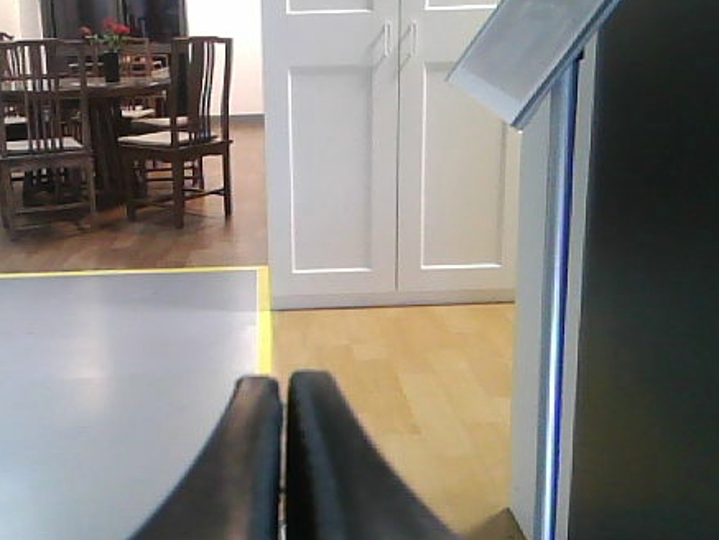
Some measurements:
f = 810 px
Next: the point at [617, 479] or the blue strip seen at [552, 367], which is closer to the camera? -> the blue strip seen at [552, 367]
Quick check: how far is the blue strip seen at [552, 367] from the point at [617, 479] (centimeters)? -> roughly 35.4 centimeters
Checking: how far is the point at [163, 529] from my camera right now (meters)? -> roughly 0.079 meters
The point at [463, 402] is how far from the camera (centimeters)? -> roughly 216.8 centimeters
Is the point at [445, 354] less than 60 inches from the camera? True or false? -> false
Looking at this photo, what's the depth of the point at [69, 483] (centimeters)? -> roughly 138.7 centimeters
